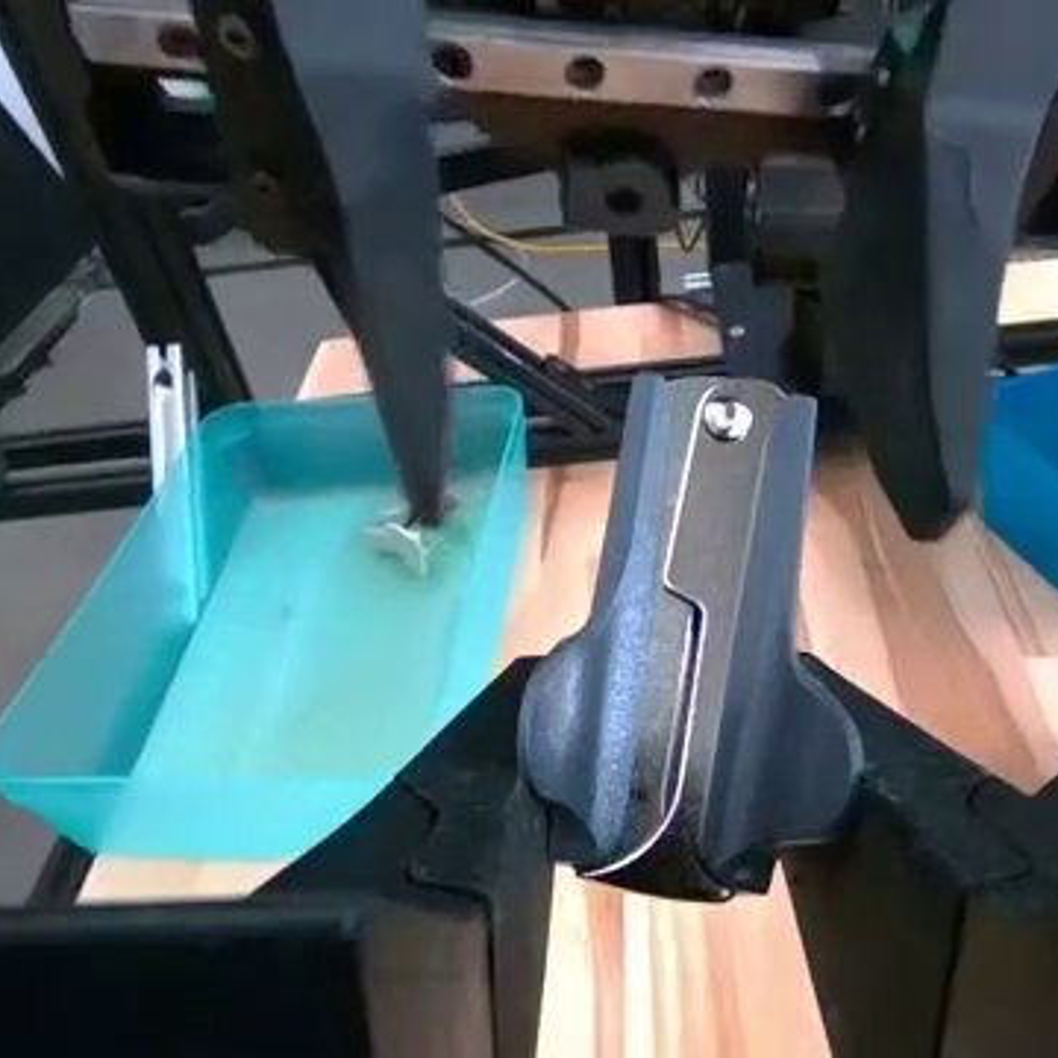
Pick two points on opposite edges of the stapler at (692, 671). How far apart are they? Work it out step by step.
Actual size ~ 5.5 cm
Opposite edges: (692, 377), (692, 897)
Apparent size = 897 - 377 = 520 px
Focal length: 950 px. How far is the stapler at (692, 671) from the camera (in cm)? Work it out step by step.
Depth = focal length * actual size / apparent size = 950 * 5.5 / 520 = 10.0 cm
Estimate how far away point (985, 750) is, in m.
0.39
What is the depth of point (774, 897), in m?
0.35
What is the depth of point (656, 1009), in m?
0.33
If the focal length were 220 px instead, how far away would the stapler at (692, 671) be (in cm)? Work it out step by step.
Depth = focal length * actual size / apparent size = 220 * 5.5 / 520 = 2.3 cm
